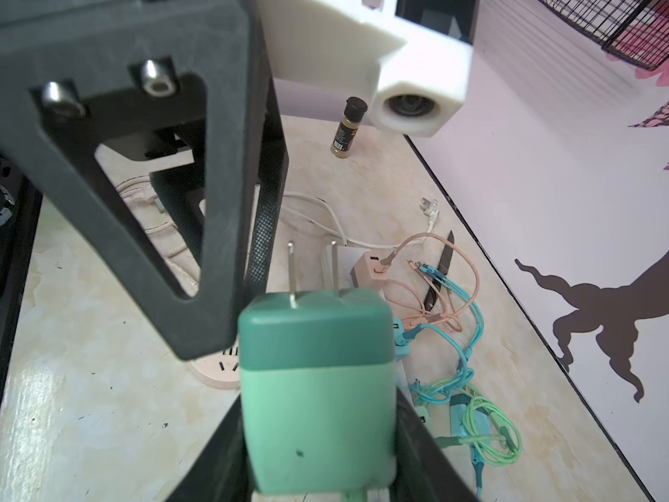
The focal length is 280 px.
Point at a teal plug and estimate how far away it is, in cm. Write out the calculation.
Pixel: (316, 340)
Opposite edges: (240, 370), (393, 364)
Span in pixels = √((393 − 240)² + (370 − 364)²) = 153 px
Real span ≈ 4.0 cm
Depth = focal length × real span / span in pixels = 280 × 4.0 / 153 = 7.3 cm
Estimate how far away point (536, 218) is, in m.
0.539
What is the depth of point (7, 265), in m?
0.289
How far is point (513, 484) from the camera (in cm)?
34.7
